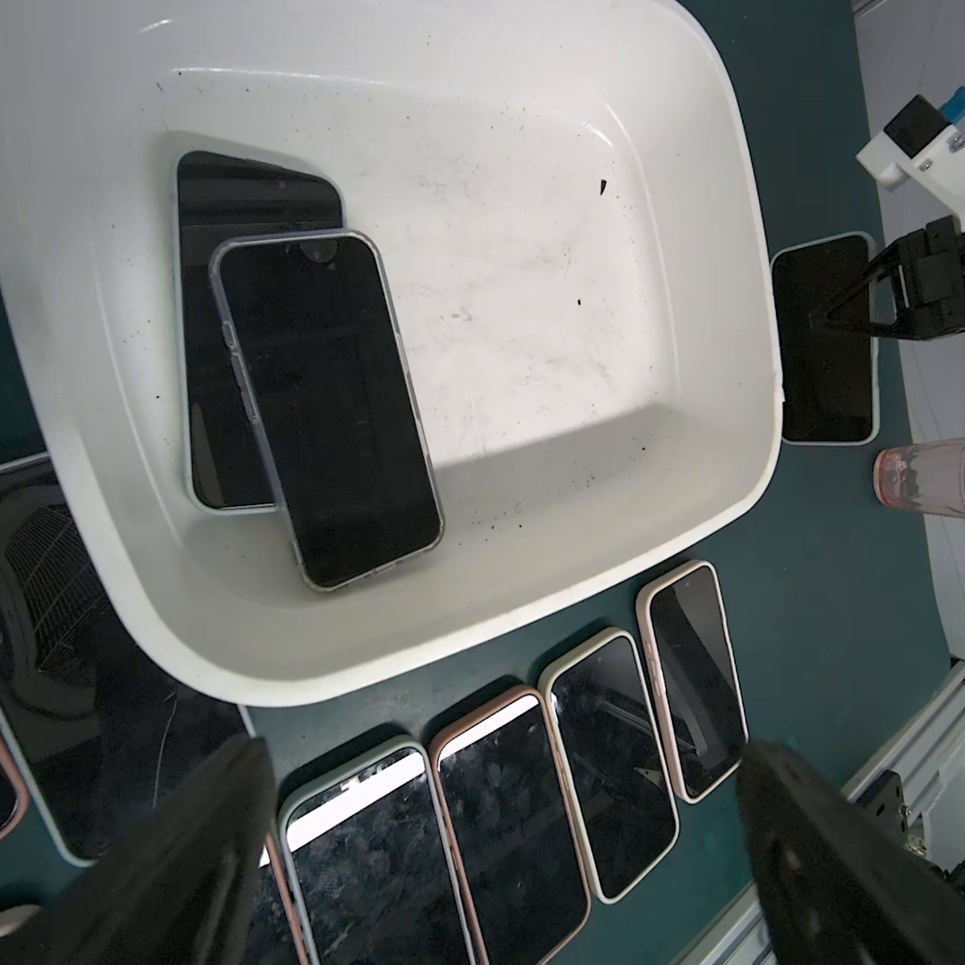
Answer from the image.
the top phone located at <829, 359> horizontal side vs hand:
right
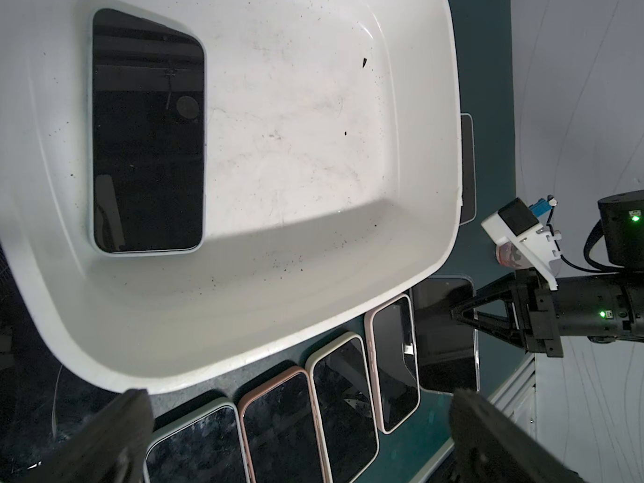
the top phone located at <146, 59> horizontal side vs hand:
left
